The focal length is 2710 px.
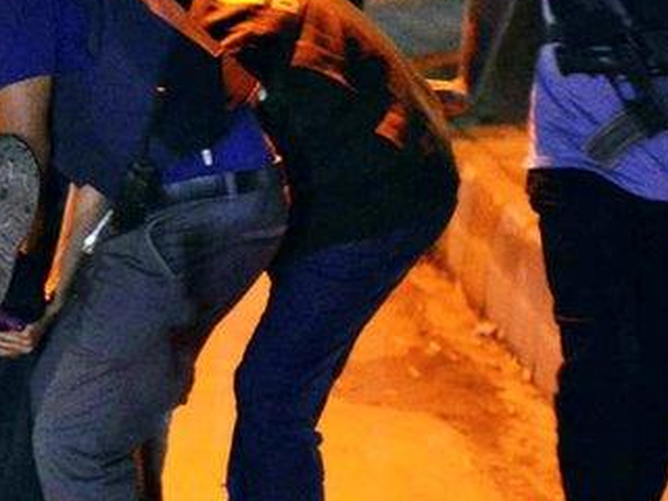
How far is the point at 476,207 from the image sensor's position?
9731mm

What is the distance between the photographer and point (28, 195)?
444 centimetres

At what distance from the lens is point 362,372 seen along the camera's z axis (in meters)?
8.31

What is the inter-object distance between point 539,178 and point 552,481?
1828 millimetres

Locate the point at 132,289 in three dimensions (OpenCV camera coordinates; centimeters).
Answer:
(-34, 7, 462)

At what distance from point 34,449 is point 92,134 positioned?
57cm

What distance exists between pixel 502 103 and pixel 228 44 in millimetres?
7553

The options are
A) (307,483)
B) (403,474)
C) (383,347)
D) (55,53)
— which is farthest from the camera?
(383,347)

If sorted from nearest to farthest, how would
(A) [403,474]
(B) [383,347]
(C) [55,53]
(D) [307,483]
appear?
(C) [55,53] < (D) [307,483] < (A) [403,474] < (B) [383,347]

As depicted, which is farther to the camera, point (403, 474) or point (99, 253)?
point (403, 474)

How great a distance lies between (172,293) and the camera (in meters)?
4.65

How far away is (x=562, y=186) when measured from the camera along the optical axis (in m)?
5.35

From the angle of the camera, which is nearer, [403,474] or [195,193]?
[195,193]

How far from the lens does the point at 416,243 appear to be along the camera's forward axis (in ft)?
17.0

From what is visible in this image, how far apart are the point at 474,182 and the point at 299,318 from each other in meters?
4.82

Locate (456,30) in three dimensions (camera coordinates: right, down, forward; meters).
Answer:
(0.75, -1.36, 16.90)

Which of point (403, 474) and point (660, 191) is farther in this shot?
point (403, 474)

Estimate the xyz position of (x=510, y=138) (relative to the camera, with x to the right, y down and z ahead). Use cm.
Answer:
(74, -47, 1149)

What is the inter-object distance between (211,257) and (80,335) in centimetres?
27

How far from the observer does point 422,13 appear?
17.9 meters

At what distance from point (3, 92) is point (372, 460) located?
2870 mm

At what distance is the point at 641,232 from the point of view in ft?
17.4

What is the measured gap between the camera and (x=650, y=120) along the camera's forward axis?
519cm
